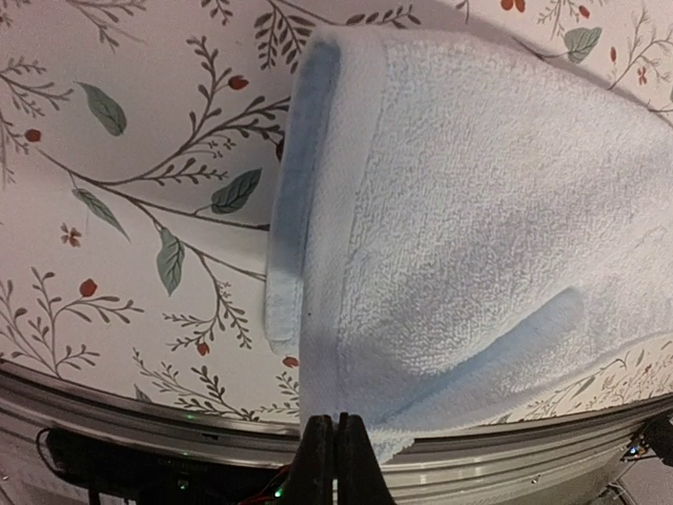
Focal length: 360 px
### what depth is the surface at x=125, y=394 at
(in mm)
165 mm

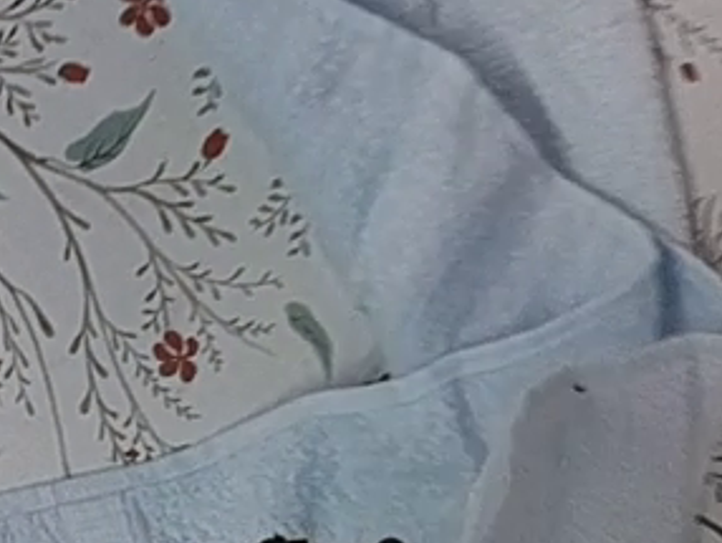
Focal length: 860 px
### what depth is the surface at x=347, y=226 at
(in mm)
245 mm

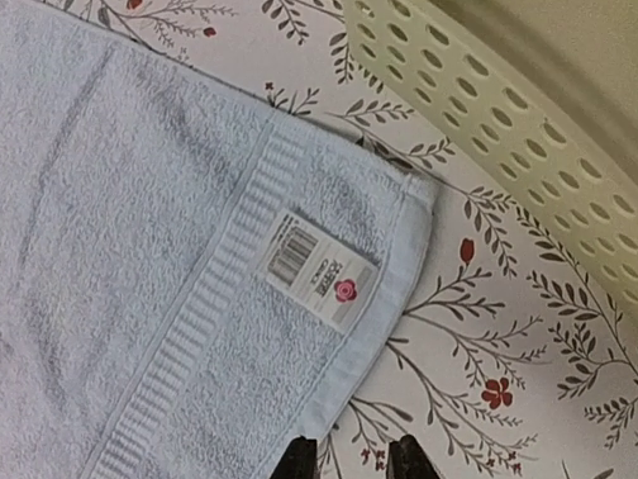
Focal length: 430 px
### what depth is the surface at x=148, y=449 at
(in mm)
178 mm

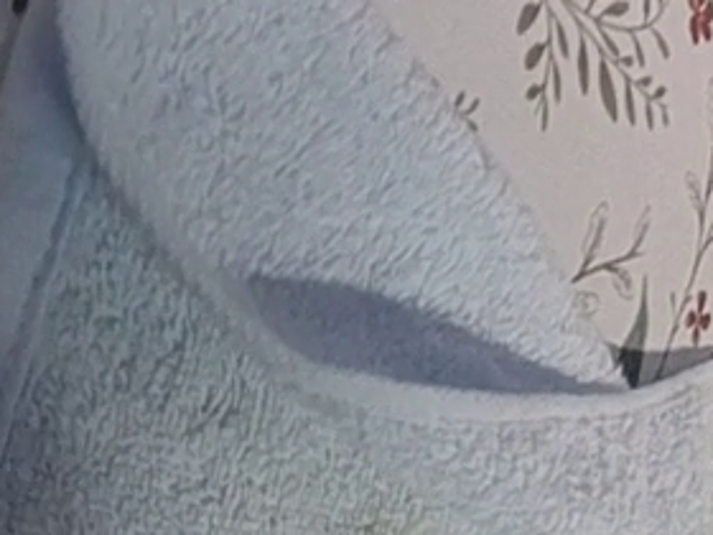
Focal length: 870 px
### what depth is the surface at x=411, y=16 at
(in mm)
144 mm

